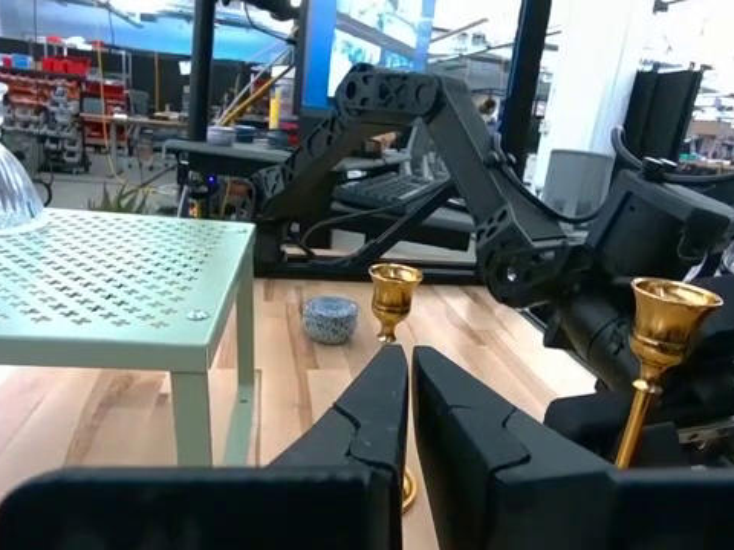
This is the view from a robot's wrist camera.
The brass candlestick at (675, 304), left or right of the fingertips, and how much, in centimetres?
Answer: right by 10.7 cm
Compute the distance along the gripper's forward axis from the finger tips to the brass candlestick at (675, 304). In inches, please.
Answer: roughly 3.0 in
